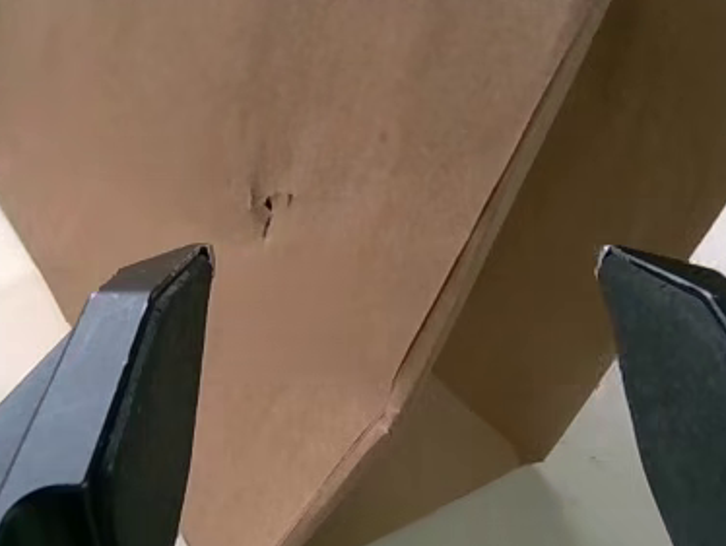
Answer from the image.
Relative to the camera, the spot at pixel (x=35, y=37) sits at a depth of 21.7 centimeters.
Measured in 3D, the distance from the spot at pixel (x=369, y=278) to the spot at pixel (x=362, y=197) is 1.4 centimeters.
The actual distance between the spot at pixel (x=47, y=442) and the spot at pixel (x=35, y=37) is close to 18.7 centimeters.
